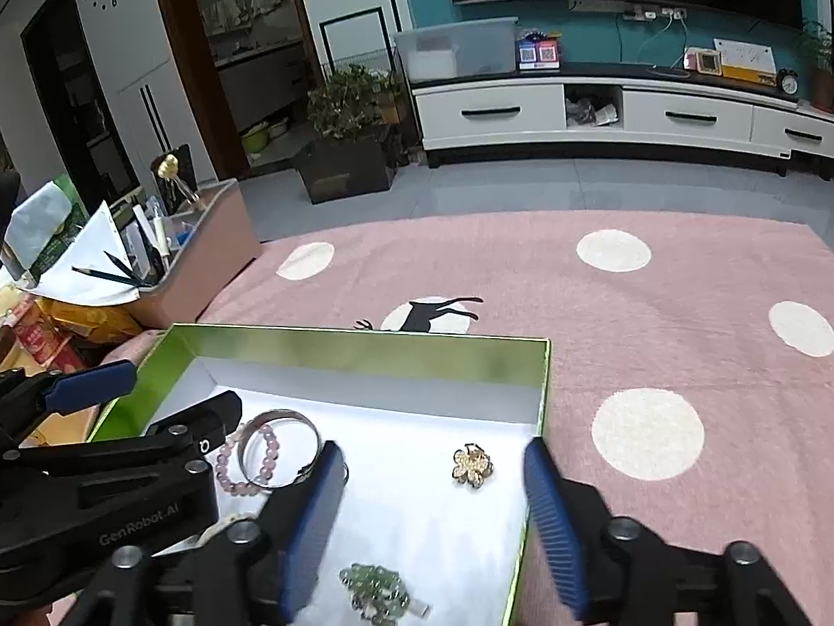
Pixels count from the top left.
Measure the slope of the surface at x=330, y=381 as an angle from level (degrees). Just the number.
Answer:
89
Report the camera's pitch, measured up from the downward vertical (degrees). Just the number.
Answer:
51
